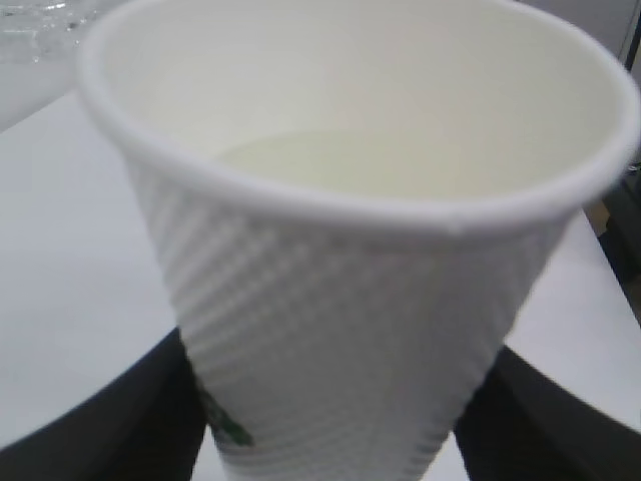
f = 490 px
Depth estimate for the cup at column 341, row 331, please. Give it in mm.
62 millimeters from the camera.

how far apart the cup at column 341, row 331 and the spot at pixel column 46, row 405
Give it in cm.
Just about 25.6 centimeters.

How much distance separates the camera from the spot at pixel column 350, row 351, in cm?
6.5 centimeters from the camera.

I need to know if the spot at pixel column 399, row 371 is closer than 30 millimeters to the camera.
no

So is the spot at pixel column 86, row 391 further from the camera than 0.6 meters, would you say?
no

